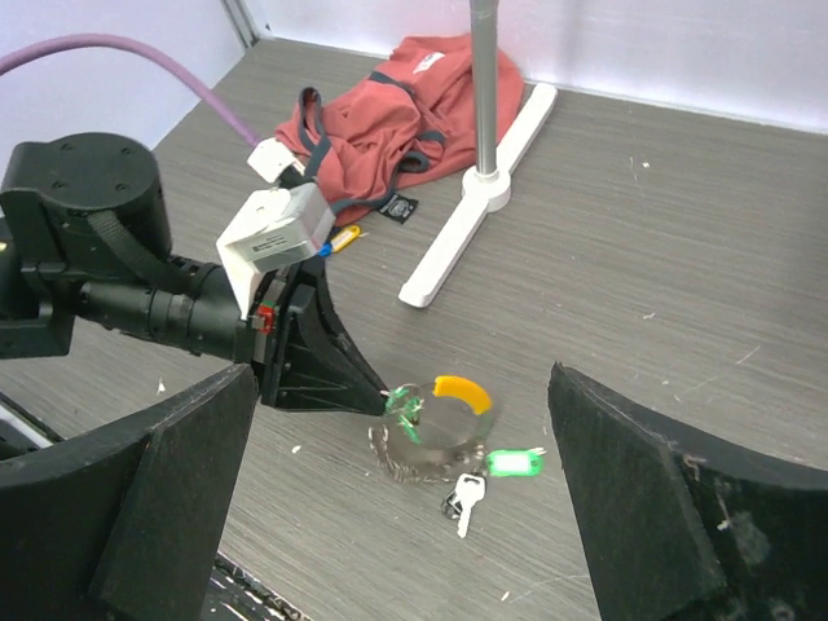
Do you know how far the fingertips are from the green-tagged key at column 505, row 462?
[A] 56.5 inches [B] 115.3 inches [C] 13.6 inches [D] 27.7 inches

[C]

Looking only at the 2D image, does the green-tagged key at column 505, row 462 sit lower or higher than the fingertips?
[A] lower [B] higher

[A]

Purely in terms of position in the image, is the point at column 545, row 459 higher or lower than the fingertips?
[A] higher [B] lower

[B]

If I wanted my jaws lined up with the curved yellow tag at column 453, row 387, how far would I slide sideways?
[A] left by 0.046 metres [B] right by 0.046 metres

[B]

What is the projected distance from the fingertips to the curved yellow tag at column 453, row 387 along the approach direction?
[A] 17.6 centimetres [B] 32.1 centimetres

[A]

